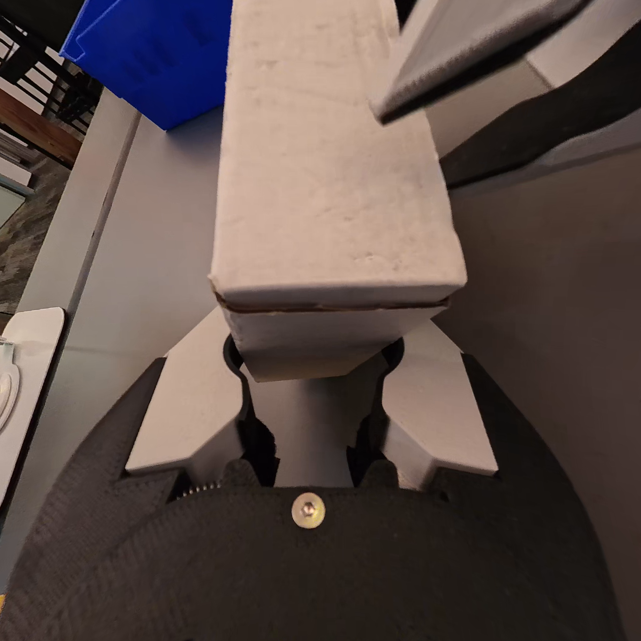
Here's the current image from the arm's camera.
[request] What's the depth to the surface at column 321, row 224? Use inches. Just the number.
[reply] 2.2
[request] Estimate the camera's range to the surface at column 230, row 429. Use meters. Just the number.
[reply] 0.069
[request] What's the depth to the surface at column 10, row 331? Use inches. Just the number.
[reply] 14.9
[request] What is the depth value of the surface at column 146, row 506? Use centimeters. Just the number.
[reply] 5.5
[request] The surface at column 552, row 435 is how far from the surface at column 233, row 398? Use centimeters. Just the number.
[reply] 12.6
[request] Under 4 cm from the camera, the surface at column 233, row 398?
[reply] No.
